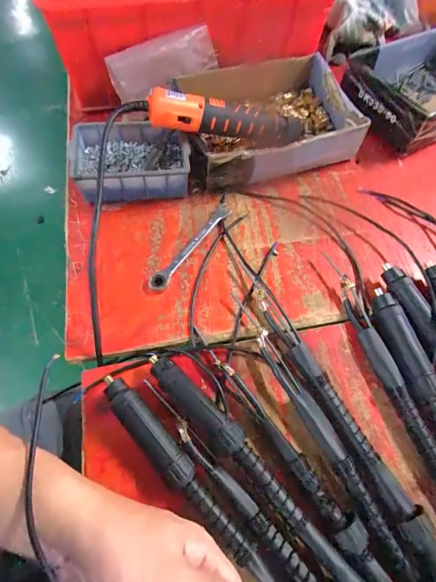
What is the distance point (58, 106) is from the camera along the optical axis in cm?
210.2

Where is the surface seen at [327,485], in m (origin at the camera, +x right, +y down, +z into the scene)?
(0.098, 0.174, 0.295)

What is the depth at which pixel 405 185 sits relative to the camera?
49.8cm

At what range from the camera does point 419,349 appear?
33.8 centimetres

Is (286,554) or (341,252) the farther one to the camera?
(341,252)

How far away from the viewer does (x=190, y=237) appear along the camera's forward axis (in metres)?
0.42

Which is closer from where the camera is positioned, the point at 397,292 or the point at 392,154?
the point at 397,292

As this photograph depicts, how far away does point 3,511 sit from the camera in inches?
9.14

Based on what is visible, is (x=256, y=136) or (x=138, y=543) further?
(x=256, y=136)

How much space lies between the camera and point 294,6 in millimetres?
468

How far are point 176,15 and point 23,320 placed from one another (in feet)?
4.03

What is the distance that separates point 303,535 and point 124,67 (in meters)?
0.57

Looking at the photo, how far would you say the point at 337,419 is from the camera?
1.040 ft

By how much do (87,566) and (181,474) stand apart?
0.09 metres

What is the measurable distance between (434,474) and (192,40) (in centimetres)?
58.9

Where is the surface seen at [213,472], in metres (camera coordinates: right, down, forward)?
(-0.004, 0.162, 0.294)

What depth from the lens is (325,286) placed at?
403 millimetres

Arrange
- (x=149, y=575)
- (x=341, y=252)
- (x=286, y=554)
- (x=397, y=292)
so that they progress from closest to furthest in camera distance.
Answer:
1. (x=149, y=575)
2. (x=286, y=554)
3. (x=397, y=292)
4. (x=341, y=252)

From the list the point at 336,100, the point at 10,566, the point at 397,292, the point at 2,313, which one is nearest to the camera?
the point at 10,566

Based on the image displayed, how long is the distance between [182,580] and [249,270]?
29.6 centimetres

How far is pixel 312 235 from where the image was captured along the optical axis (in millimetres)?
438

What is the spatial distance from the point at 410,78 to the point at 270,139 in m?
0.34

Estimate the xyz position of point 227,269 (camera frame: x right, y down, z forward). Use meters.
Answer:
(0.011, -0.026, 0.407)
